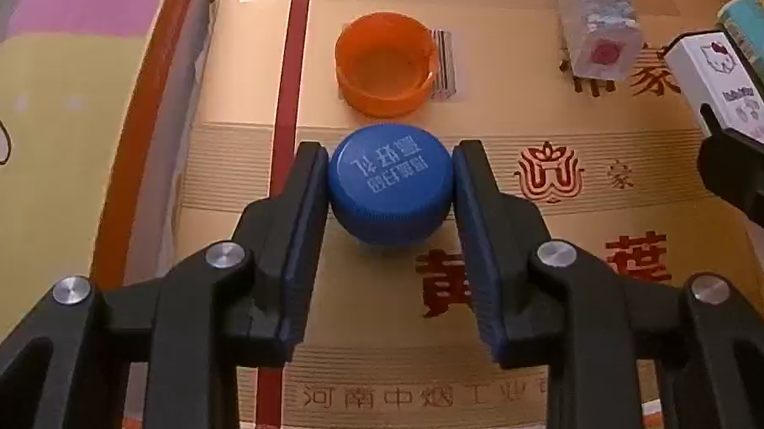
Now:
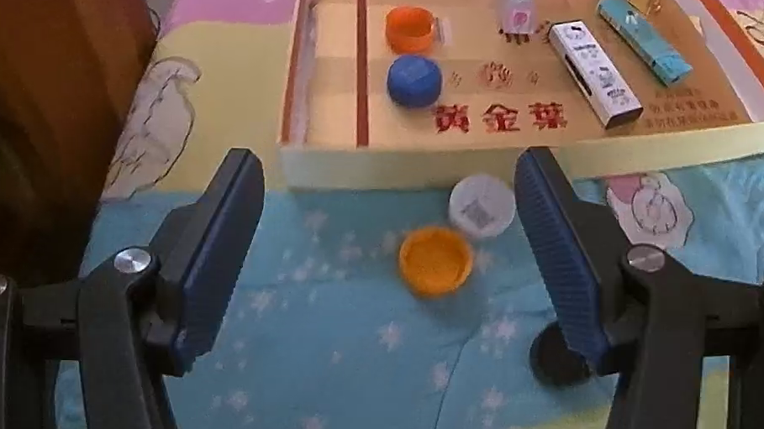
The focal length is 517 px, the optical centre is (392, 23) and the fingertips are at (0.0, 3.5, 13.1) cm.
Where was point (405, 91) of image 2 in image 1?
[367, 212]
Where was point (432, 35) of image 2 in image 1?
[429, 81]
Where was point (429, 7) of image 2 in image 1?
[428, 16]
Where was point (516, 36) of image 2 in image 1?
[593, 83]
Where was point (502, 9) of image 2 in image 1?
[572, 25]
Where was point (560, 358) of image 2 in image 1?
out of view
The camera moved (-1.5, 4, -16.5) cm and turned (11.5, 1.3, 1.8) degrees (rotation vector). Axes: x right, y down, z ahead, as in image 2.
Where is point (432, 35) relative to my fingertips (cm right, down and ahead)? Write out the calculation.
Match in image 1: (429, 81)
Lens distortion: small
With the camera's turn undone = (429, 81) rotated by (-11.5, -1.3, -1.8) degrees = (422, 189)
Parallax in y = 189 − 35 = 154 px
Pixels from centre = 189 − 23 = 166 px
Depth = (focal length × move down − pixels from centre × move ahead) / parallax = (517 × 4 − 166 × (-16.5)) / 154 = (2068 − (-2739)) / 154 = 4807 / 154 = 31.2 cm
Right of the camera = (x − centre x) × depth / focal length = (432 − 392) × 31.2 / 517 = 2.4 cm
Down from the camera = (y − centre y) × depth / focal length = (35 − 23) × 31.2 / 517 = 0.7 cm
From the fingertips = (right, down, depth) − fingertips = (2.4, 0.7, 31.2) − (0.0, 3.5, 13.1) = (2.4, -2.8, 18.1) cm
Is that point where the fingertips would close? no
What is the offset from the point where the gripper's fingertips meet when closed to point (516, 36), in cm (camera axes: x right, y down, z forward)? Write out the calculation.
Match in image 1: (593, 83)
Lens distortion: small
With the camera's turn undone = (593, 83) rotated by (-11.5, -1.3, -1.8) degrees = (592, 185)
Parallax in y = 185 − 36 = 149 px
Pixels from centre = 185 − 23 = 162 px
Depth = (focal length × move down − pixels from centre × move ahead) / parallax = (517 × 4 − 162 × (-16.5)) / 149 = (2068 − (-2673)) / 149 = 4741 / 149 = 31.8 cm
Right of the camera ≈ 7.8 cm
Down from the camera ≈ 0.8 cm
From the fingertips = (right, down, depth) − fingertips = (7.8, 0.8, 31.8) − (0.0, 3.5, 13.1) = (7.8, -2.7, 18.7) cm
Is that point where the fingertips would close? no
